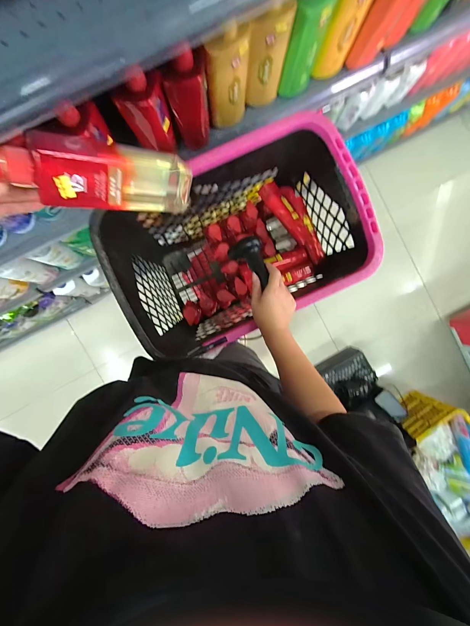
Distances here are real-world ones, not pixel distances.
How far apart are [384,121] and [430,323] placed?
1142mm

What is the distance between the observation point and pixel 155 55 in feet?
1.256

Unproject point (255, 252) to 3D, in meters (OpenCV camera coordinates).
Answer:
(0.044, -0.131, 0.595)

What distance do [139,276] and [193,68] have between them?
1.449ft

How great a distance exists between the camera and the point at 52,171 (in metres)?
0.285

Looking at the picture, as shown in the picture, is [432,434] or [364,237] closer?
[364,237]

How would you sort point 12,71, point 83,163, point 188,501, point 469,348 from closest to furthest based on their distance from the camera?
point 188,501, point 83,163, point 12,71, point 469,348

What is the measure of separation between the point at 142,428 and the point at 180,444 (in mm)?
47

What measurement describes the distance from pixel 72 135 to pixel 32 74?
0.388 feet

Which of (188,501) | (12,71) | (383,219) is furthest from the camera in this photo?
(383,219)

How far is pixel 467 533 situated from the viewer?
4.261 ft

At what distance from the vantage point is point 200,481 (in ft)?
0.845

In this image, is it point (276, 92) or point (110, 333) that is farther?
point (110, 333)

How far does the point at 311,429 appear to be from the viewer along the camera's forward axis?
350 mm

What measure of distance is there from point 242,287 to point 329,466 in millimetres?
547

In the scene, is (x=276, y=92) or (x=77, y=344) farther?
(x=77, y=344)

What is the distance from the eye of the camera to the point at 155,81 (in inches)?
18.02

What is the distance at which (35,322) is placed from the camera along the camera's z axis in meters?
1.217

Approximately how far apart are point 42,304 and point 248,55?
1.115 meters

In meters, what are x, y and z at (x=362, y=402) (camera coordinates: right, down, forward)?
(0.607, 0.422, 1.297)

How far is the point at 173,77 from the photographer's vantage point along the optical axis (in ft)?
1.515

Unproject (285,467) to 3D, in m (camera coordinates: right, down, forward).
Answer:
(0.050, 0.151, 0.267)

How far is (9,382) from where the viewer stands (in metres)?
1.465
